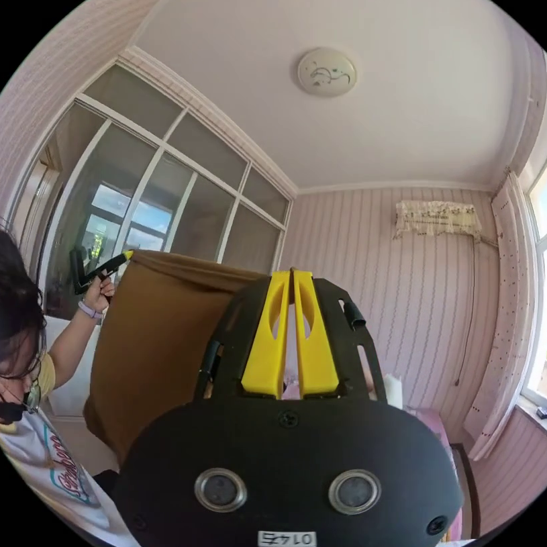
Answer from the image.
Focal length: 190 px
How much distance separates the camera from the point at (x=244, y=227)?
I'd say 2.4 metres.

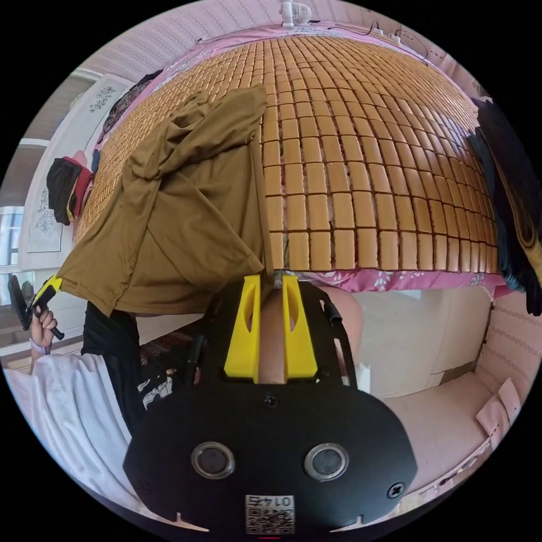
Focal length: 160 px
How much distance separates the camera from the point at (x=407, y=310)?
I'd say 0.6 metres.

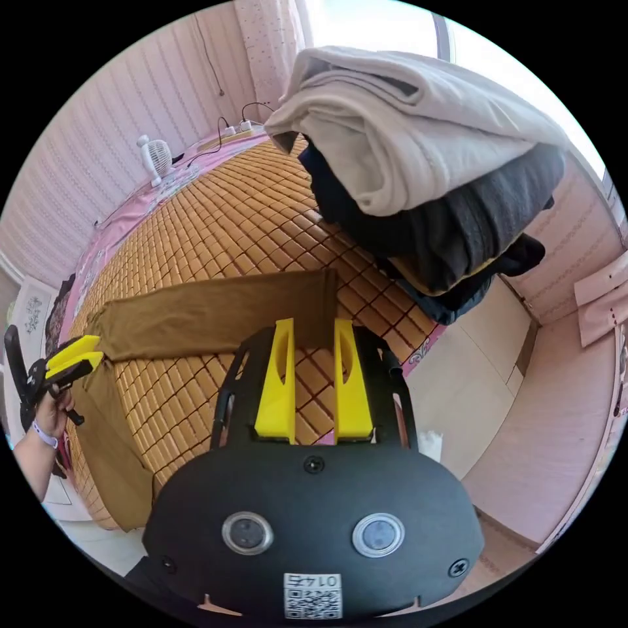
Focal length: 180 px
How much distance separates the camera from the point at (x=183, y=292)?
I'd say 0.3 metres.

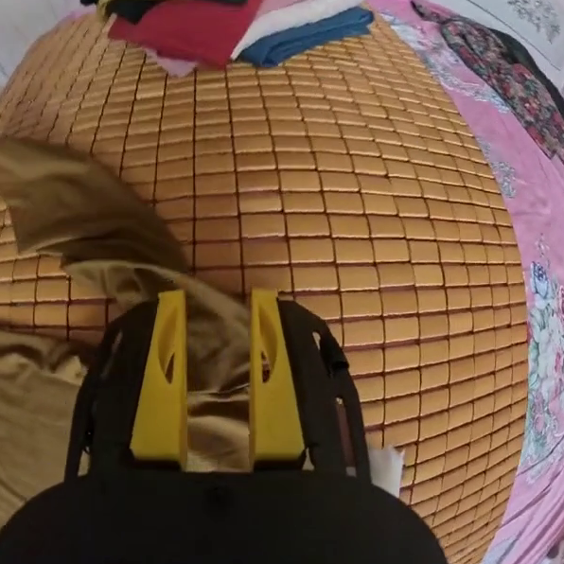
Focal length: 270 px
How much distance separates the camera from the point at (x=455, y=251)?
I'd say 0.3 metres.

